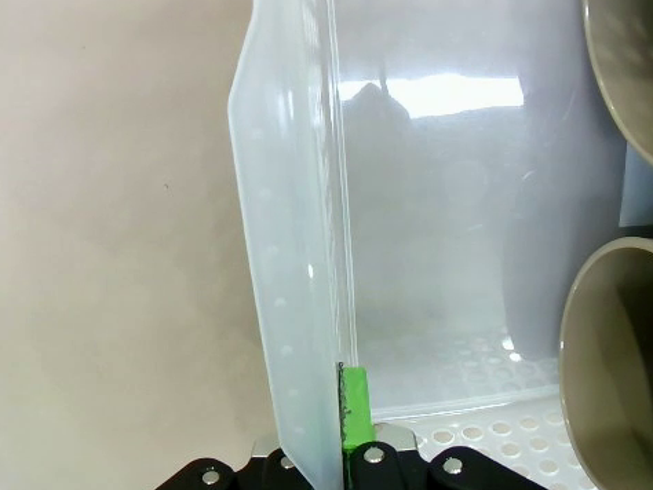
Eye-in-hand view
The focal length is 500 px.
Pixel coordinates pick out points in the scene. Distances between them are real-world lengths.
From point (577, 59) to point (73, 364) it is 22.1 cm.
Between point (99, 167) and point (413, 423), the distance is 15.5 cm.
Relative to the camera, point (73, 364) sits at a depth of 17.4 cm.
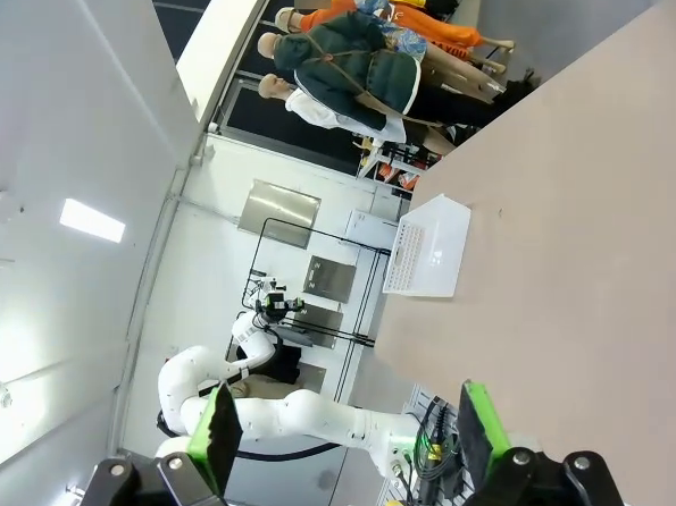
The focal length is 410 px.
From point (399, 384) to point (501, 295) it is 254.5 cm.
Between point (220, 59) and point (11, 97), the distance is 285.2 cm.
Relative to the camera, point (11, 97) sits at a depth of 127.2 cm.
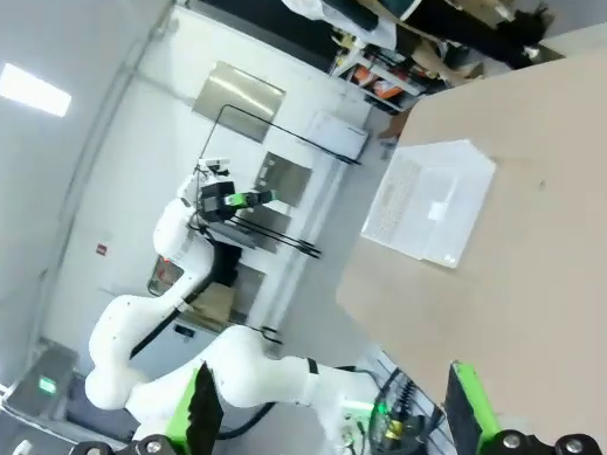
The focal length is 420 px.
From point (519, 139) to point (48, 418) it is 441.7 cm.
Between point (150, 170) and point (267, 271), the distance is 148.8 cm.
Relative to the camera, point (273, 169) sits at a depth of 398.1 cm.
